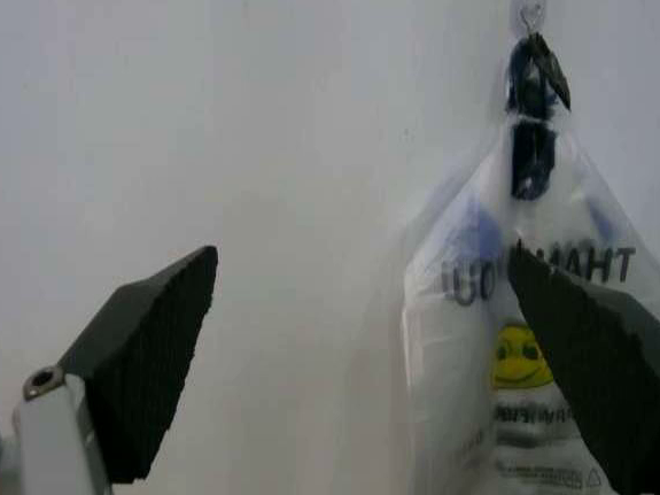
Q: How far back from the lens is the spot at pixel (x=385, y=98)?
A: The range from the camera to the spot at pixel (x=385, y=98) is 376 mm.
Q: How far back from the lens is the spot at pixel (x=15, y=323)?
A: The range from the camera to the spot at pixel (x=15, y=323) is 353 mm.
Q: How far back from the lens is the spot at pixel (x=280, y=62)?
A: The range from the camera to the spot at pixel (x=280, y=62) is 354 mm.
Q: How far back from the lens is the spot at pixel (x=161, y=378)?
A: The range from the camera to the spot at pixel (x=161, y=378) is 91 mm.
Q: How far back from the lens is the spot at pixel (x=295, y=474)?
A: The range from the camera to the spot at pixel (x=295, y=474) is 432 mm.
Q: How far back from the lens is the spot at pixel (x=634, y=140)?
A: The range from the camera to the spot at pixel (x=634, y=140) is 428 mm.
